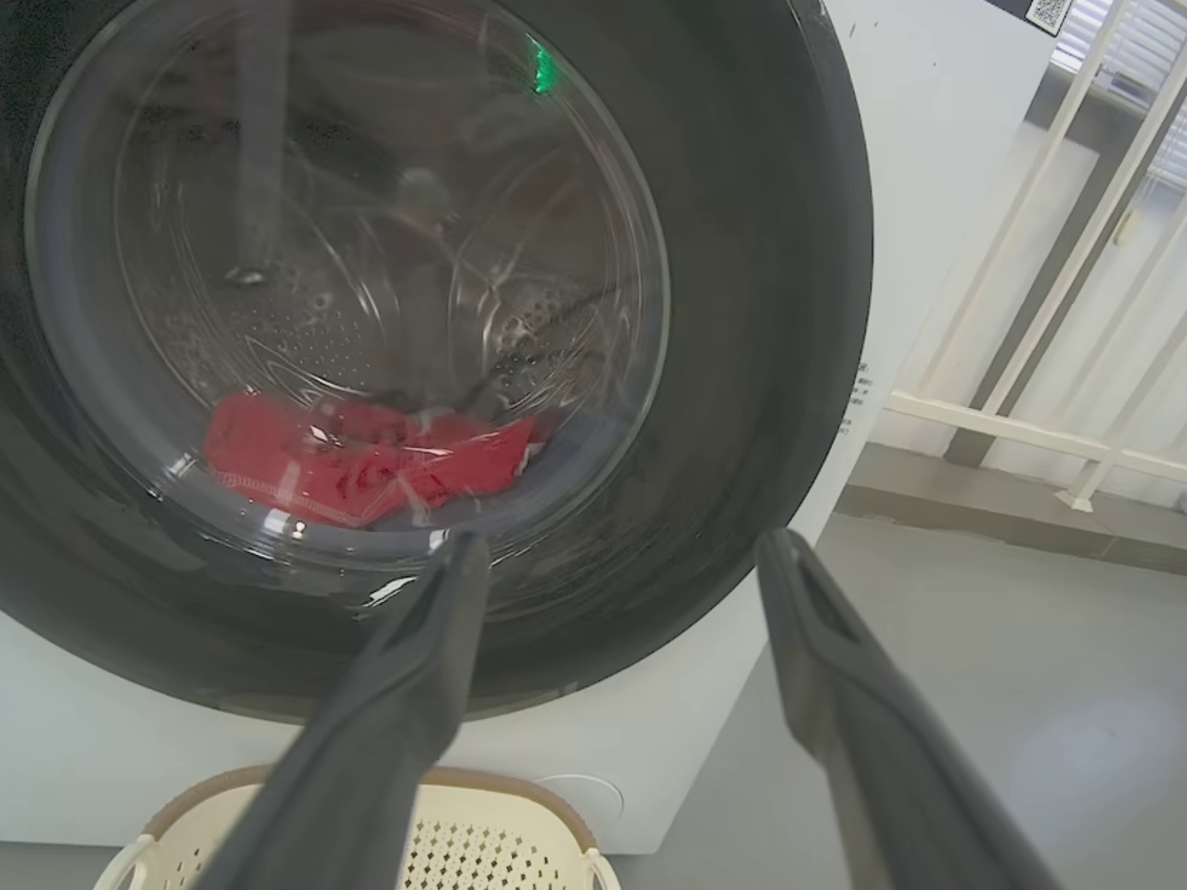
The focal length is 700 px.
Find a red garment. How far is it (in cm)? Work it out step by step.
Pixel: (345, 461)
Edge pixels: (204, 451), (514, 480)
Apparent span = √((514 - 204)² + (480 - 451)²) = 311 px
Real span ≈ 18.2 cm
Distance from the camera = focal length × real span / apparent span = 700 × 18.2 / 311 = 41.0 cm
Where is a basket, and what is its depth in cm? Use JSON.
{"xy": [504, 875], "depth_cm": 54.1}
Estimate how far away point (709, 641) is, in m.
0.494
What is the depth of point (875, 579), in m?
1.261
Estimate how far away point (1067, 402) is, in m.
1.627
